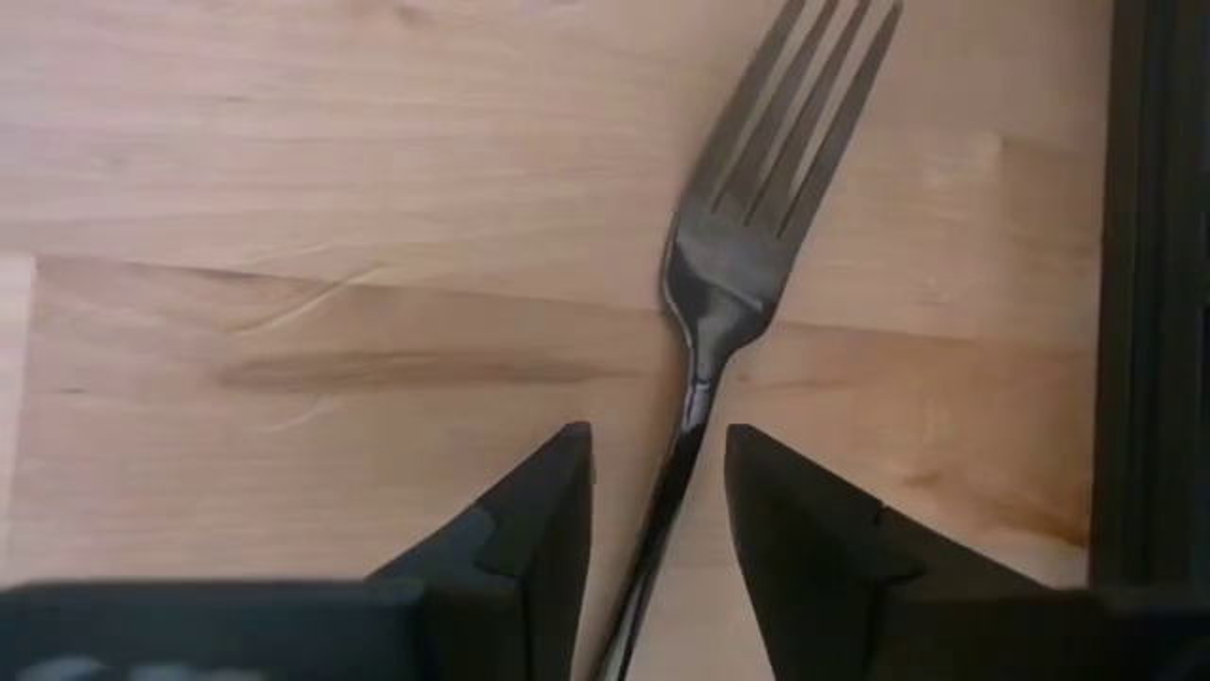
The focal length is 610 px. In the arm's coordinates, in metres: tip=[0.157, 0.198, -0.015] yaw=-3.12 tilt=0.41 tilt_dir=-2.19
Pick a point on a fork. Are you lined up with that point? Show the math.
Fork: pixel (728, 284)
Going straight down, the gripper lands at: (651, 438)
Offset right in the image ≈ 0.014 m
Offset up in the image ≈ 0.029 m
Image right, in the arm's axes = (cos(yaw), sin(yaw)) = (cos(-3.12), sin(-3.12)) = (-1.000, -0.022)
Image up, in the arm's axes = (-sin(yaw), cos(yaw)) = (0.022, -1.000)
Move = offset right × image right + offset up × image up = 0.014 × (-1.000, -0.022) + 0.029 × (0.022, -1.000) = (-0.013, -0.029) m
Goal = tip + move = (0.157, 0.198) + (-0.013, -0.029) = (0.144, 0.169) m
Length of the move = √((-0.013)² + (-0.029)²) = 0.032 m
Lined up (within 0.02 m)? 0.032 ≥ 0.02, so no
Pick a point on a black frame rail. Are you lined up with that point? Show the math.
Black frame rail: pixel (1144, 284)
Going straight down, the gripper lands at: (651, 438)
Offset right in the image ≈ 0.112 m
Offset up in the image ≈ 0.031 m
Image right, in the arm's axes = (cos(yaw), sin(yaw)) = (cos(-3.12), sin(-3.12)) = (-1.000, -0.022)
Image up, in the arm's axes = (-sin(yaw), cos(yaw)) = (0.022, -1.000)
Move = offset right × image right + offset up × image up = 0.112 × (-1.000, -0.022) + 0.031 × (0.022, -1.000) = (-0.111, -0.033) m
Goal = tip + move = (0.157, 0.198) + (-0.111, -0.033) = (0.046, 0.165) m
Length of the move = √((-0.111)² + (-0.033)²) = 0.116 m
Lined up (within 0.02 m)? 0.116 ≥ 0.02, so no
